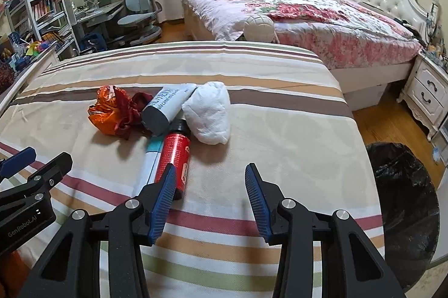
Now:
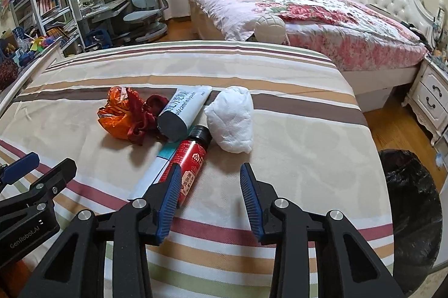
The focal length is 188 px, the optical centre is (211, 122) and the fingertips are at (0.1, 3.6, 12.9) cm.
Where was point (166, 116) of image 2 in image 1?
[148, 111]
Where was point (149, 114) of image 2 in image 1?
[134, 110]
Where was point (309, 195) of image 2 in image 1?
[291, 186]
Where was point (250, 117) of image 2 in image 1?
[224, 110]
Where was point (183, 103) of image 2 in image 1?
[165, 99]
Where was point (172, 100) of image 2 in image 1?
[155, 97]
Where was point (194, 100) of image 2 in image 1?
[176, 96]
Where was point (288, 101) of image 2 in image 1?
[271, 96]
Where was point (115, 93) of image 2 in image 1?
[104, 91]
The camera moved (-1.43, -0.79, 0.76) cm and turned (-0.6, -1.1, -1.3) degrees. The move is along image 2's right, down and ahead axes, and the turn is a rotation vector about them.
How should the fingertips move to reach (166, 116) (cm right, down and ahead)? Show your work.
In image 1: (148, 111)
Lens distortion: too large to triangulate
Depth ≈ 15.3 cm
Right of the camera = (x − centre x) × depth / focal length = (166 − 211) × 15.3 / 188 = -3.7 cm
Down from the camera = (y − centre y) × depth / focal length = (116 − 122) × 15.3 / 188 = -0.5 cm
Offset = (right, down, depth) − fingertips = (-3.7, -0.5, 15.3) − (0.1, 3.6, 12.9) = (-3.8, -4.1, 2.4) cm
Between the fingers? no
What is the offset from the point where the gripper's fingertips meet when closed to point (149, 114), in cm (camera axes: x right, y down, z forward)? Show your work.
In image 1: (134, 110)
Lens distortion: too large to triangulate
Depth ≈ 16.5 cm
Right of the camera ≈ -5.7 cm
Down from the camera ≈ -0.8 cm
Offset = (right, down, depth) − fingertips = (-5.7, -0.8, 16.5) − (0.1, 3.6, 12.9) = (-5.8, -4.4, 3.6) cm
Between the fingers? no
